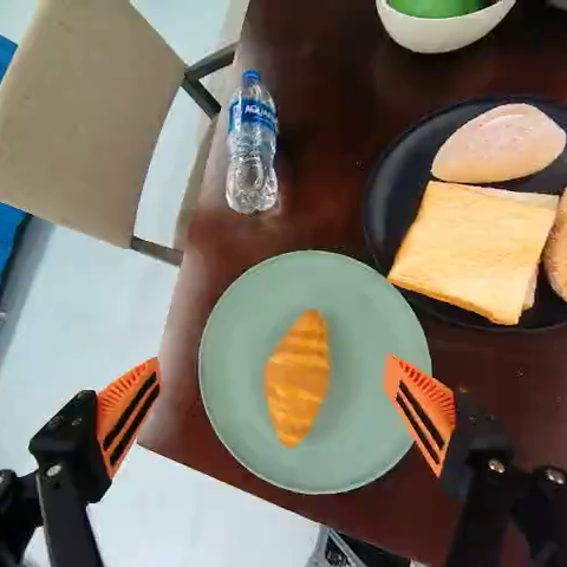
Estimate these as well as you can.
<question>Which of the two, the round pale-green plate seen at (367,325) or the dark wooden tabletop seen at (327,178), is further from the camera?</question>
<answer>the dark wooden tabletop</answer>
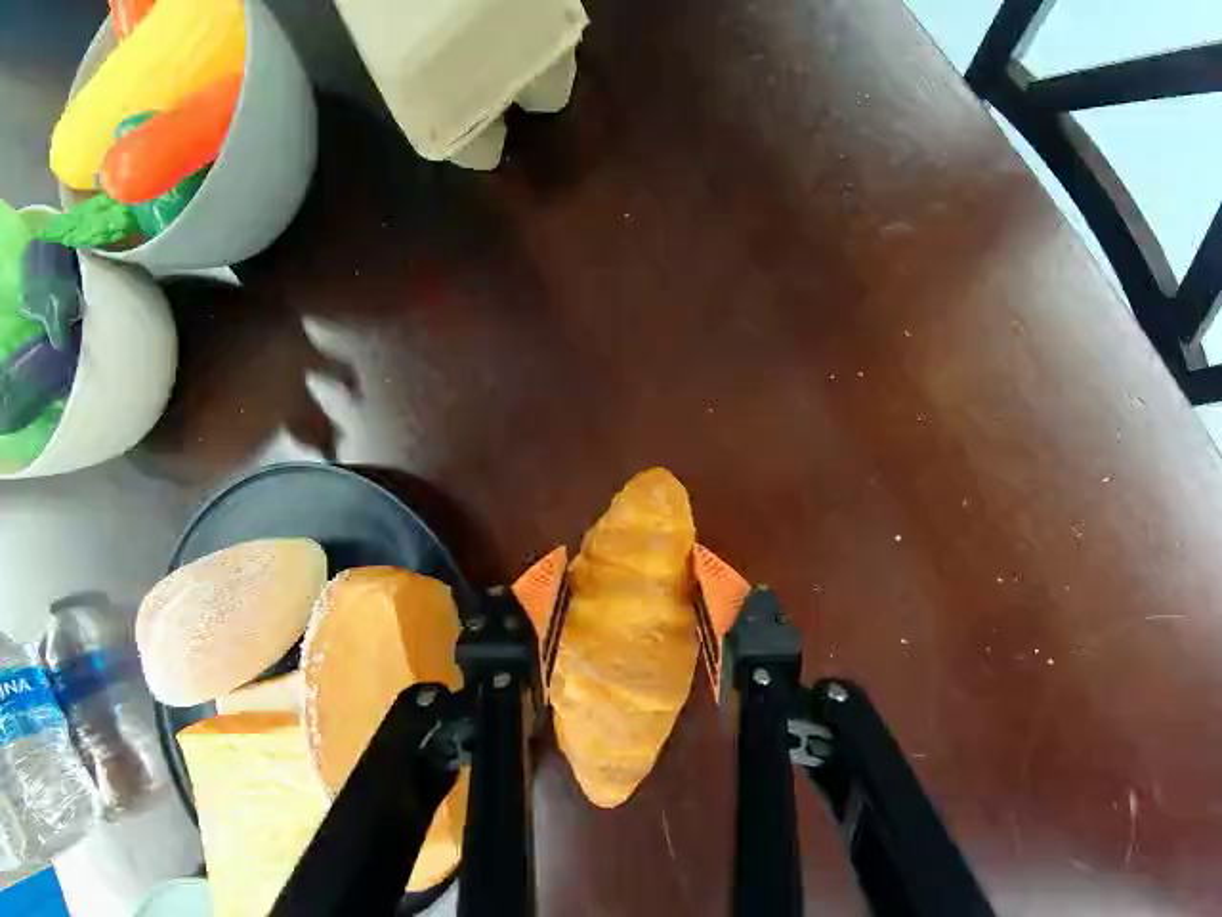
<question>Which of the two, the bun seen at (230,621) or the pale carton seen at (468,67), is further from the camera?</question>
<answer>the bun</answer>
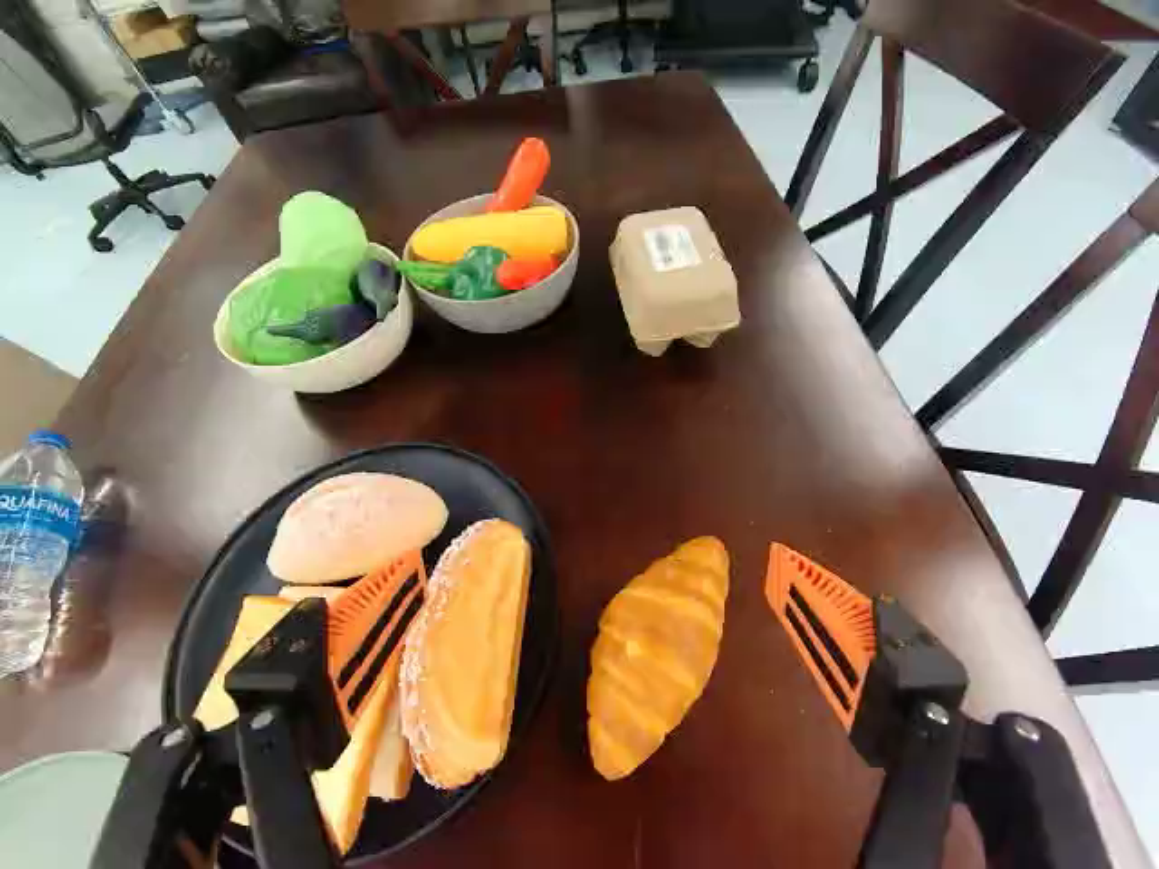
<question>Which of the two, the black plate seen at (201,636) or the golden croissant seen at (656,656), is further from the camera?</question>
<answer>the black plate</answer>
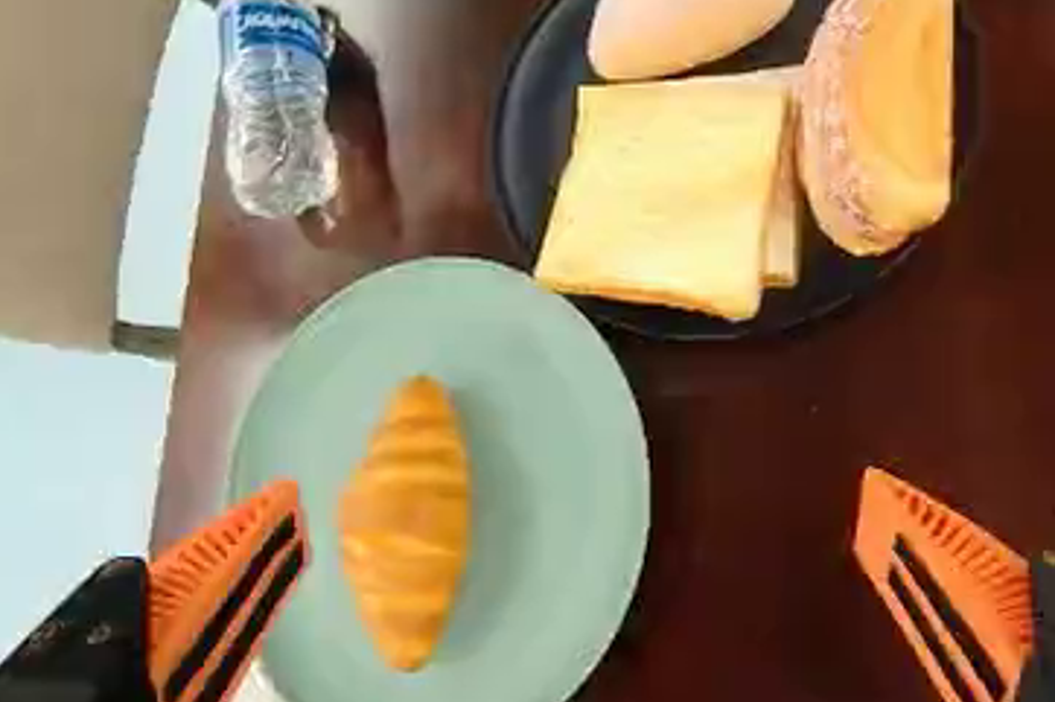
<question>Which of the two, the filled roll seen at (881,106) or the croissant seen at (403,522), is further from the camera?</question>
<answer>the croissant</answer>
